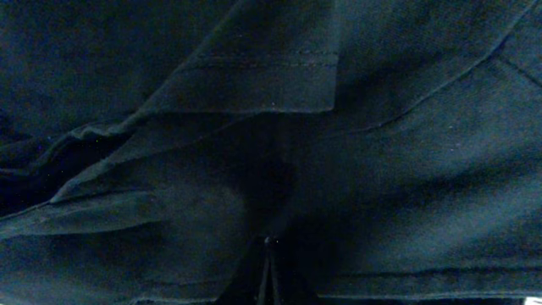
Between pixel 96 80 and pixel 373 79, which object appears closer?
pixel 373 79

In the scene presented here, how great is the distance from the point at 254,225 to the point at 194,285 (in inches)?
1.45

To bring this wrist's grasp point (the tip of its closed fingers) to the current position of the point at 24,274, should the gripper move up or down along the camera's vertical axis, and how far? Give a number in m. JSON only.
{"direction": "down", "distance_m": 0.018}

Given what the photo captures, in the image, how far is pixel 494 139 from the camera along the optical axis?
7.9 centimetres

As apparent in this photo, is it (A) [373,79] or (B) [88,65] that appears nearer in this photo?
(A) [373,79]

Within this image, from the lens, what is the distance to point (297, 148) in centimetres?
9.3

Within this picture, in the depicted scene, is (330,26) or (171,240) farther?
(171,240)

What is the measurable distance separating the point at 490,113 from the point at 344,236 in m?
0.06

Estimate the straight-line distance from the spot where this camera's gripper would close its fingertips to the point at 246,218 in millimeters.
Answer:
14

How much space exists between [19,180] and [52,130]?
0.086 ft

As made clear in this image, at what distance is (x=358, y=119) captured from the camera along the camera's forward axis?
0.284 ft

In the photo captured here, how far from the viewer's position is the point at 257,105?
0.289 ft

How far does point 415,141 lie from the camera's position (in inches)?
3.33

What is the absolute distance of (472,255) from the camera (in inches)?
3.47

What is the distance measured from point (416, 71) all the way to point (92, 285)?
0.480 feet

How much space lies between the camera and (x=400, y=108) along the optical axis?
0.269 feet

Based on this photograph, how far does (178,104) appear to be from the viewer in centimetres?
9.3

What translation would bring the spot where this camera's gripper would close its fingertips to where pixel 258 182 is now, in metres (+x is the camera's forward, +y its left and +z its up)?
(0.001, 0.003, 0.024)

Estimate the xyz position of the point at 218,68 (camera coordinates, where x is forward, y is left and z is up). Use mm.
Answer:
(87, 16, 27)

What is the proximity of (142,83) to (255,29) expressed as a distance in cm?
5.1

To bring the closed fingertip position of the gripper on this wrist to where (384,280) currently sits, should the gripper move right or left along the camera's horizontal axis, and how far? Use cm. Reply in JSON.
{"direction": "right", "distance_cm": 4.0}

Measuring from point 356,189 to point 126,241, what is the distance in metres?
0.09

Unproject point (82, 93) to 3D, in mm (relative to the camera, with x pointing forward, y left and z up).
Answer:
(111, 76, 24)

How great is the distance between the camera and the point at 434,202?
0.282ft

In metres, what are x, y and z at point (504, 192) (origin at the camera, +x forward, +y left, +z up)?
(0.080, -0.069, -0.012)
